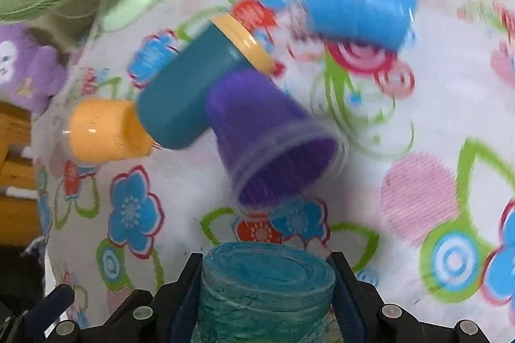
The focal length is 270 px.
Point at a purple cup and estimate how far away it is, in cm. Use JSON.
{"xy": [274, 150], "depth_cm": 12.3}
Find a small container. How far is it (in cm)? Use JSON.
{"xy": [171, 104], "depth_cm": 18.5}
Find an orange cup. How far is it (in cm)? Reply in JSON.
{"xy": [105, 130], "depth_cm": 20.6}
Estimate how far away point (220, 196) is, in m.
0.214
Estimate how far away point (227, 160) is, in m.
0.142
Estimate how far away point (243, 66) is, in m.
0.173
